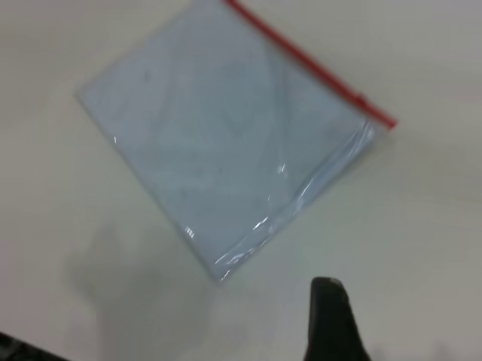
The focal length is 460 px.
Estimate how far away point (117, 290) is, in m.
0.468
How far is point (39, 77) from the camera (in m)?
0.600
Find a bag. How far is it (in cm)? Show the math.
Location: (226, 134)
Opposite edges: (147, 189), (302, 52)
Apparent size = √((302 - 147)² + (189 - 52)²) = 207 px
Physical size ≈ 22.8 cm
Distance from the camera = focal length · physical size / apparent size = 460 · 22.8 / 207 = 50.7 cm
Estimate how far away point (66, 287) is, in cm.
48.6
